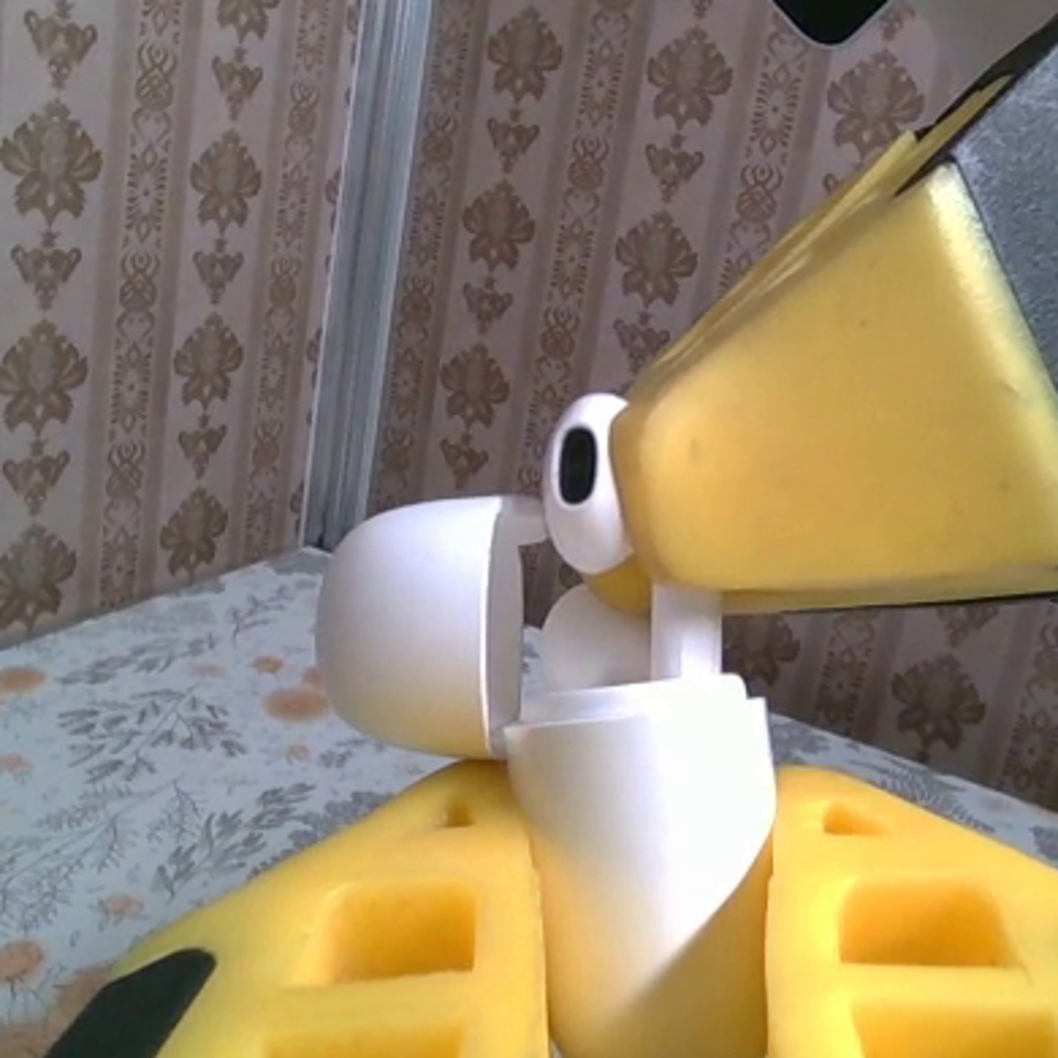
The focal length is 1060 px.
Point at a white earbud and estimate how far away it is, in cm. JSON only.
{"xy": [587, 470], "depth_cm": 9.2}
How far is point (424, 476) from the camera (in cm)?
92.6
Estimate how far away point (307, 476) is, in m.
0.936
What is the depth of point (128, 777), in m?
0.545
